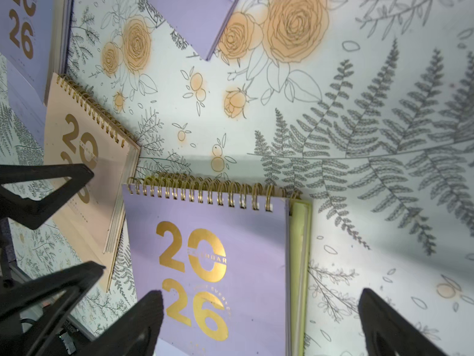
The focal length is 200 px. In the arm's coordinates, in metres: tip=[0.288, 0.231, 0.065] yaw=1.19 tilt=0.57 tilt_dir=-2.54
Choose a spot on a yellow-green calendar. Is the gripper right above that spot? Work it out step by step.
Yellow-green calendar: pixel (299, 253)
Where the gripper would land: (278, 273)
Error right in the picture ≈ 0.009 m
Error up in the picture ≈ 0.008 m
Picture right, in the arm's axes = (cos(yaw), sin(yaw)) = (cos(1.19), sin(1.19)) = (0.372, 0.928)
Picture up, in the arm's axes = (-sin(yaw), cos(yaw)) = (-0.928, 0.372)
Move = error right × picture right + error up × picture up = 0.009 × (0.372, 0.928) + 0.008 × (-0.928, 0.372) = (-0.004, 0.011) m
New position = tip + move = (0.288, 0.231) + (-0.004, 0.011) = (0.284, 0.242) m
Distance to move = √((-0.004)² + 0.011²) = 0.012 m
Lined up (within 0.02 m)? 0.012 < 0.02, so yes
